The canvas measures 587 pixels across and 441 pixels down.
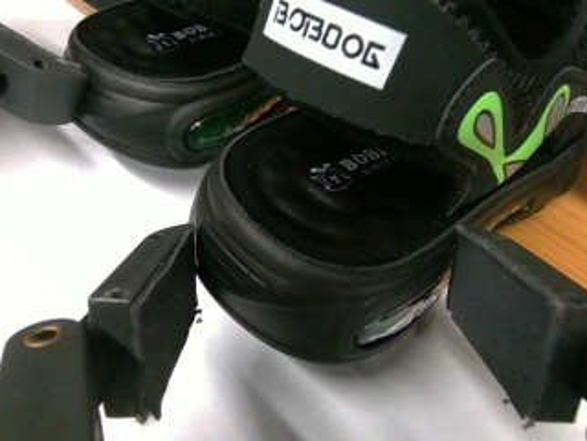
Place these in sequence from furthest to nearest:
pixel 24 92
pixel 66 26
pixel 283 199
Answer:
pixel 66 26
pixel 24 92
pixel 283 199

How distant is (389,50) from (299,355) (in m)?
0.068

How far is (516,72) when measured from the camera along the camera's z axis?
8.7cm

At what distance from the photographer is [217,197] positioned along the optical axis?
0.083 metres

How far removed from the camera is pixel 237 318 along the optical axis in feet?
0.283

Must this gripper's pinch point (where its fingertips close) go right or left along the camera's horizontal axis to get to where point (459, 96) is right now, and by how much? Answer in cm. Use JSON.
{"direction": "right", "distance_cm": 2.7}

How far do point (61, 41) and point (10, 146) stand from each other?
8.0cm

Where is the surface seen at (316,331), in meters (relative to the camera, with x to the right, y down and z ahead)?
(0.005, 0.026, 0.094)

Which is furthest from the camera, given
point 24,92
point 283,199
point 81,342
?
point 24,92

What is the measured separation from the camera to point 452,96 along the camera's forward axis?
8.0 centimetres

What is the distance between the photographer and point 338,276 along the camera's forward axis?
0.089 m

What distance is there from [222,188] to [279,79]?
0.98 inches

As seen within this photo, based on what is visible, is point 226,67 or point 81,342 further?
point 226,67

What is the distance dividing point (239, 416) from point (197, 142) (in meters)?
0.087

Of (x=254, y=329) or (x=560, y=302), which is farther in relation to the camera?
(x=254, y=329)

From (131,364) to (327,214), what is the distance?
46 millimetres

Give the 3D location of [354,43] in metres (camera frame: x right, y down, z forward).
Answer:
(0.011, -0.032, 0.073)

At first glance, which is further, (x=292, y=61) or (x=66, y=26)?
(x=66, y=26)

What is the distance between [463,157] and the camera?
3.62 inches

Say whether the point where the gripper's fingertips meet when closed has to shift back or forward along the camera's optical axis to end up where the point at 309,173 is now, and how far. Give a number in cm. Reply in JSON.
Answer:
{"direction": "back", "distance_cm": 2.1}

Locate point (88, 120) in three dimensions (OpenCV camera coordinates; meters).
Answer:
(-0.068, -0.033, 0.130)

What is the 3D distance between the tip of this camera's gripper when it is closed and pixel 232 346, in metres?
0.044

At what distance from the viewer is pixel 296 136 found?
9.9cm

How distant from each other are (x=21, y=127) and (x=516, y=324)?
203 millimetres

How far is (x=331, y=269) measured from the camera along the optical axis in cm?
8.9

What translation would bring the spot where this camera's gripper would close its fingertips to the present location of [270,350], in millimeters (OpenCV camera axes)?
(-13, 34, 14)

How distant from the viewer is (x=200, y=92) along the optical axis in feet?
0.419
